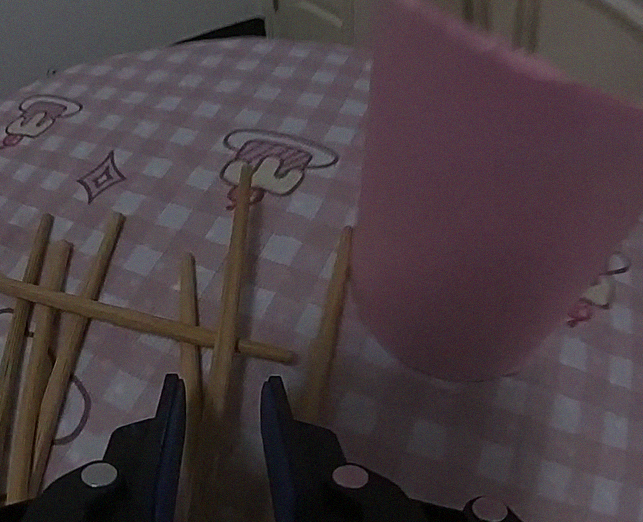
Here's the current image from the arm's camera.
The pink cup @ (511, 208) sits 8.4 cm from the camera.
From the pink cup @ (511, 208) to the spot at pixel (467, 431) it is 8.1 cm.
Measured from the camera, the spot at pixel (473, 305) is 11.2 cm away.
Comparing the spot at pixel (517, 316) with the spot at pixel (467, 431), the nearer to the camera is the spot at pixel (517, 316).
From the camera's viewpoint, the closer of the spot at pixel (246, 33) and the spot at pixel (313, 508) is the spot at pixel (313, 508).
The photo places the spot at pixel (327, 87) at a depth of 24.0 cm.
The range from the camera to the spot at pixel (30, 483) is 11.0 cm.
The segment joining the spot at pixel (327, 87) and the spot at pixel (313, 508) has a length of 21.6 cm.
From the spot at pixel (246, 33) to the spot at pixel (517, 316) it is 172.4 cm.
